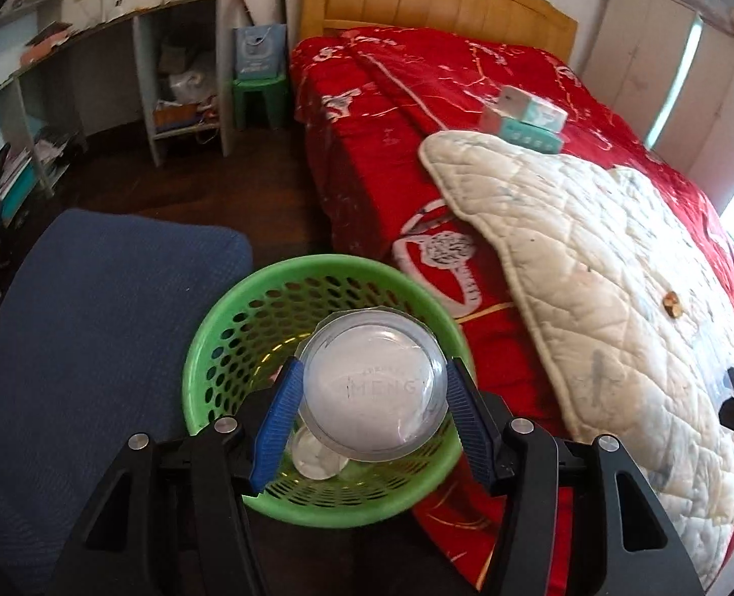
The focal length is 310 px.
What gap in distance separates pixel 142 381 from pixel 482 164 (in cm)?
47.7

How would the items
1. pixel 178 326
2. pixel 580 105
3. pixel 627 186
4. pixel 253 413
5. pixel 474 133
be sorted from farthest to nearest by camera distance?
pixel 580 105
pixel 627 186
pixel 474 133
pixel 178 326
pixel 253 413

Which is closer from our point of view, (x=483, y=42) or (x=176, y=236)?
(x=176, y=236)

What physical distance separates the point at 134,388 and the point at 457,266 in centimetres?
36.8

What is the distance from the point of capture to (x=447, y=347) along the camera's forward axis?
294 millimetres

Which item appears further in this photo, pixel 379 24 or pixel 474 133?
pixel 379 24

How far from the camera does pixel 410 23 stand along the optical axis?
111.3 centimetres

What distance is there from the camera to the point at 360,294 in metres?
0.36

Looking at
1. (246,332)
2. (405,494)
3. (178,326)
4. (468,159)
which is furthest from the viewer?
(468,159)

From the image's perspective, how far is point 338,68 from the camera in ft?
2.61

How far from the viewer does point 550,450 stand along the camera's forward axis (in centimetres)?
6.4

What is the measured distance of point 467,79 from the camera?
0.78 meters

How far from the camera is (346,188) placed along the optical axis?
1.820ft

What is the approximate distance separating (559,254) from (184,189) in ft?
4.21

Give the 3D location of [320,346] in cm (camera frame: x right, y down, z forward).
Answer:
(-2.1, 2.2, 13.9)

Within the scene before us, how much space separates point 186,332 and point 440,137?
439 millimetres

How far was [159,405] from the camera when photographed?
9.02 inches

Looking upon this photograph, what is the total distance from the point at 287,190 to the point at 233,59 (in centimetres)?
80.3

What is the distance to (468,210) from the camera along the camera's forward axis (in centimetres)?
35.3

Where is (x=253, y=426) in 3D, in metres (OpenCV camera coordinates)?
(-0.032, 0.037, 0.079)

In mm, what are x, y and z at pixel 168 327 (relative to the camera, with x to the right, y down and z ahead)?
(-202, 32, 271)

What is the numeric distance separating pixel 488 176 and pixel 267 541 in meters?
0.77

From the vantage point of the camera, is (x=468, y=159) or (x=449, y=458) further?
(x=468, y=159)
